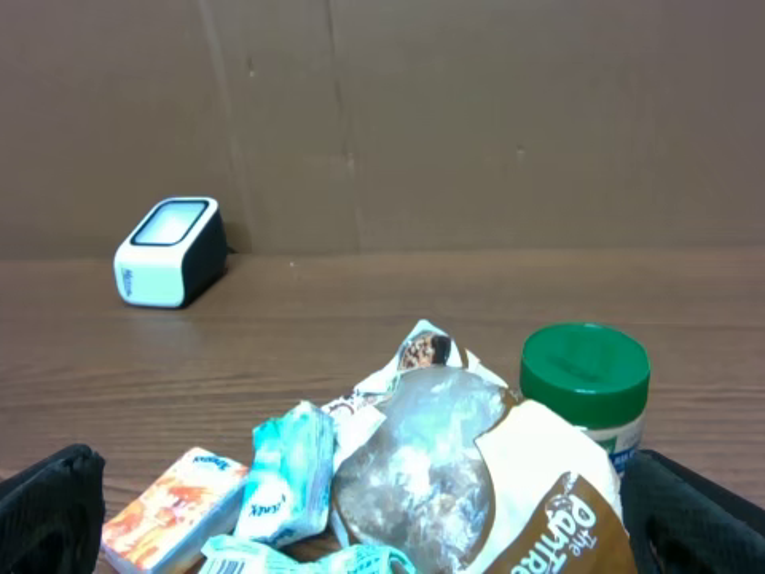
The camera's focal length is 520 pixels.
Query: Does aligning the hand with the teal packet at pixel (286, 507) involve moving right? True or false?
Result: False.
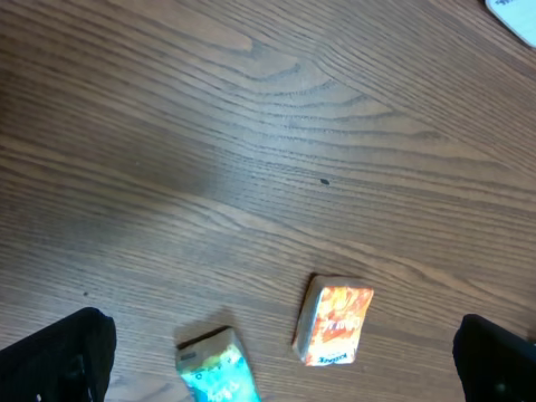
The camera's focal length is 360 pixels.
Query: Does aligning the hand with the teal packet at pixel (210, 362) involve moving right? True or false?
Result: False.
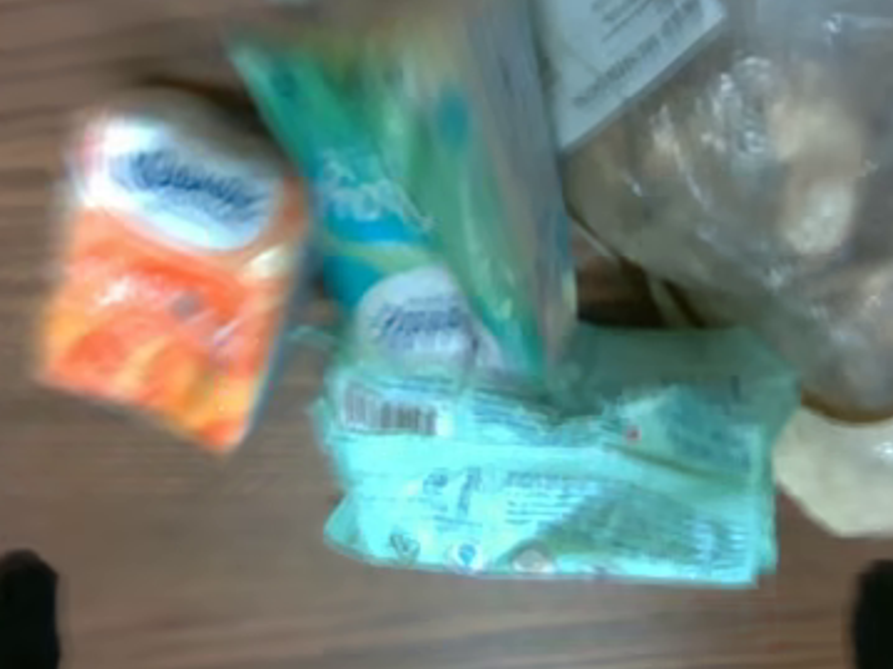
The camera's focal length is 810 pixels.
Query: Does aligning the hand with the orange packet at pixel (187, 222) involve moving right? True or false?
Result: False.
